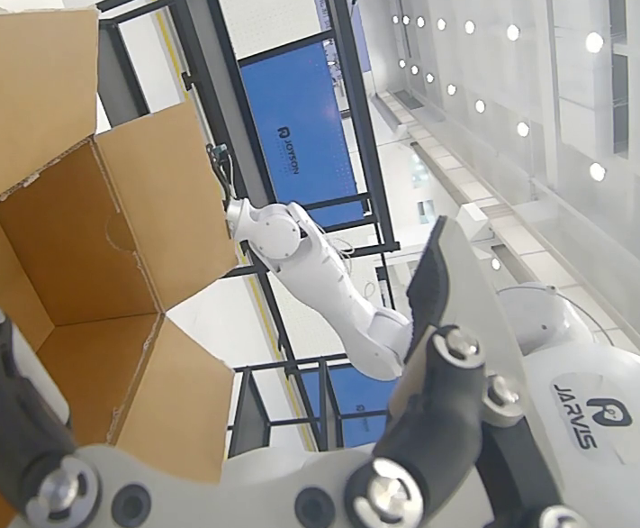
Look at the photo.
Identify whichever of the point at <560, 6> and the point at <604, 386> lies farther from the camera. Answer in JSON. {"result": "point at <560, 6>"}
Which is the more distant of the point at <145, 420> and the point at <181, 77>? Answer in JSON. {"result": "point at <181, 77>"}
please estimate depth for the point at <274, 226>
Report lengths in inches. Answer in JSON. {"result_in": 28.1}
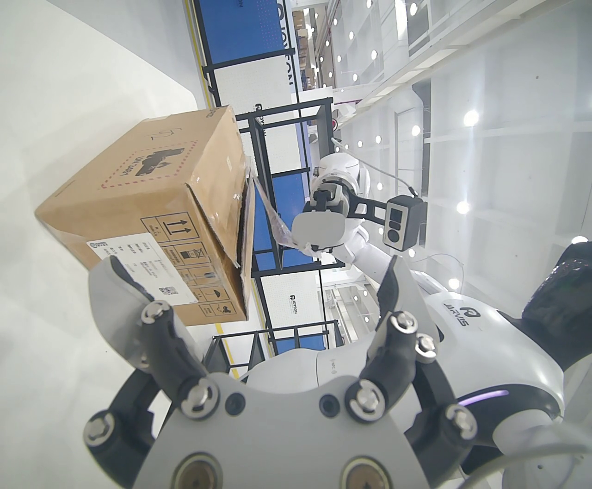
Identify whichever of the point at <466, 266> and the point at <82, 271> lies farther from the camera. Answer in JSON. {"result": "point at <466, 266>"}
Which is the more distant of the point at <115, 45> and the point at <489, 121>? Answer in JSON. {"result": "point at <489, 121>"}
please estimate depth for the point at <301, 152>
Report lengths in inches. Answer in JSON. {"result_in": 114.8}
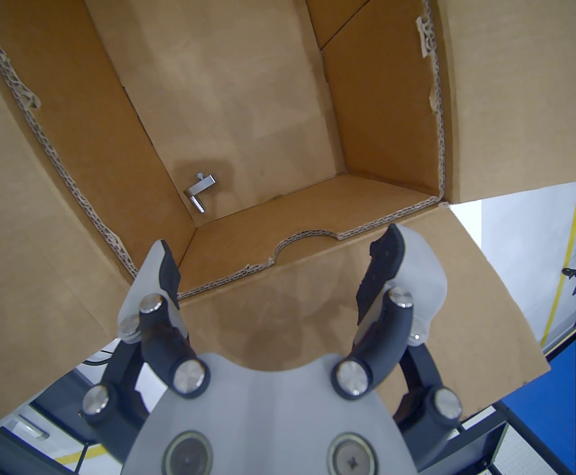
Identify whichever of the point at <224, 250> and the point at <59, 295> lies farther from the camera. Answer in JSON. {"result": "point at <224, 250>"}
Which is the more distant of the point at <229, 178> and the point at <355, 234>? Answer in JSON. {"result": "point at <229, 178>"}
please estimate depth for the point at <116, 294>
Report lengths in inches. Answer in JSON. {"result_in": 5.3}
